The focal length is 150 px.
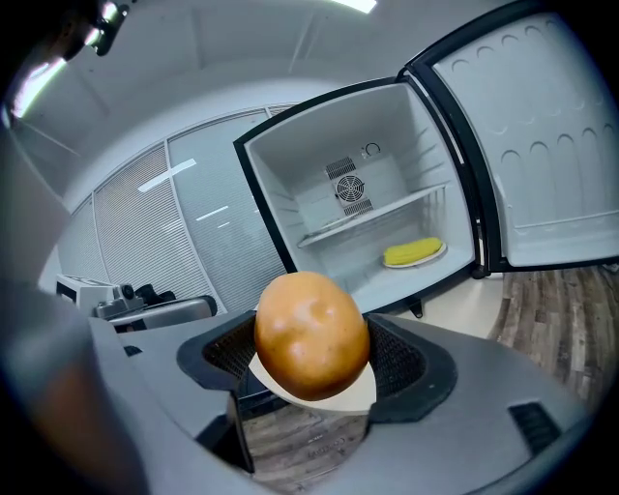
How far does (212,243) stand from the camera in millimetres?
1071

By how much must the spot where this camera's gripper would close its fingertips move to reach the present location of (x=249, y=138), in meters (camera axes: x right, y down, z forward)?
(-0.116, -0.263, 0.134)

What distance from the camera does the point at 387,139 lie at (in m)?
0.352

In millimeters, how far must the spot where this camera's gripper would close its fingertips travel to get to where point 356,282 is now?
307

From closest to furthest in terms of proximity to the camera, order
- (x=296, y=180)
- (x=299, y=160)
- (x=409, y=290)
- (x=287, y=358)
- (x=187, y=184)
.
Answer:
(x=287, y=358) < (x=409, y=290) < (x=299, y=160) < (x=296, y=180) < (x=187, y=184)

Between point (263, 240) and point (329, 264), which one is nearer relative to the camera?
point (329, 264)

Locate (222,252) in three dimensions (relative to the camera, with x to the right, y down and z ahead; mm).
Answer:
(-727, 69, 1098)

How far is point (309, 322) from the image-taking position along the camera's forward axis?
2.36 inches

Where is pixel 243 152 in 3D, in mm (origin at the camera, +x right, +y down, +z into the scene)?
(-135, -184, 248)

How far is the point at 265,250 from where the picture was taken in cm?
121.6

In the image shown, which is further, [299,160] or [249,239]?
[249,239]

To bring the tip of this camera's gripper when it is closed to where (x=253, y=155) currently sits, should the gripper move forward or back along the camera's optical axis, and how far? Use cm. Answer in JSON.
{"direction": "forward", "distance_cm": 15.1}

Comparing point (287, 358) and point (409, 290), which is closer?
point (287, 358)

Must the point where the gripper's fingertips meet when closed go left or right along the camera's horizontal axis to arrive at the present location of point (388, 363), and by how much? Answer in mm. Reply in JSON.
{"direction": "right", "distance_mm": 44}

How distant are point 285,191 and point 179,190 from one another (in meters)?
1.271

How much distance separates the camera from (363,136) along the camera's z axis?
1.207 ft

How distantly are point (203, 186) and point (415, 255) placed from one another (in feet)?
4.914

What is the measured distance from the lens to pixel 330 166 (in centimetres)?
41.8

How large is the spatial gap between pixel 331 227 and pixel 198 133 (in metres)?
1.703

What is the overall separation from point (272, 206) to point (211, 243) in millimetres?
1103

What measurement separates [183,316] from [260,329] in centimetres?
9.1

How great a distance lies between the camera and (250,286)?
1163 millimetres

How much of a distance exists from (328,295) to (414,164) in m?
0.420

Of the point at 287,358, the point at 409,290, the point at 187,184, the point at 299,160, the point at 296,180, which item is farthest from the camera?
the point at 187,184

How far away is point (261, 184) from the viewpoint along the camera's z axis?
0.840 feet

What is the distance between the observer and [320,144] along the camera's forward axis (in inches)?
13.82

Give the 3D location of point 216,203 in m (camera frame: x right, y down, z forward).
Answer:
(-0.804, -0.347, 1.088)
